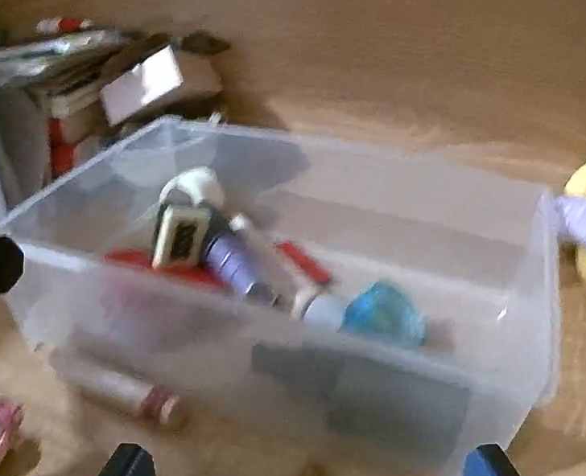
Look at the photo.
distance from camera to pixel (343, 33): 0.369 meters.
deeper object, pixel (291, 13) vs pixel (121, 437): Pixel (291, 13).
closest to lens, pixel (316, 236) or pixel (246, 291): Pixel (246, 291).
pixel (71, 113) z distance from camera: 0.366 meters.
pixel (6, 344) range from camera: 0.261 meters.
